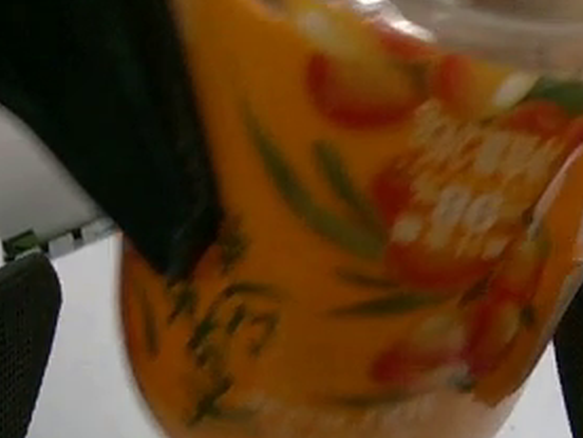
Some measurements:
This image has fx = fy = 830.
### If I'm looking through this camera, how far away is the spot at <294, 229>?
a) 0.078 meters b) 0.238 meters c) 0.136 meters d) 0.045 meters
a

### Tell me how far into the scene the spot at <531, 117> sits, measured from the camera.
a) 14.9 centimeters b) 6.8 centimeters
b

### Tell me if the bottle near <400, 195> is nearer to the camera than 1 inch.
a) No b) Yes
a

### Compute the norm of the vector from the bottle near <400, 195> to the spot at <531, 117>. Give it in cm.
1.3 centimeters

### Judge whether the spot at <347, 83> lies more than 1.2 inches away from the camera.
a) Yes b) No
a

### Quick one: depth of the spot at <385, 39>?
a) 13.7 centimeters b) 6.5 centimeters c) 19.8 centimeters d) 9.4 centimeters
b

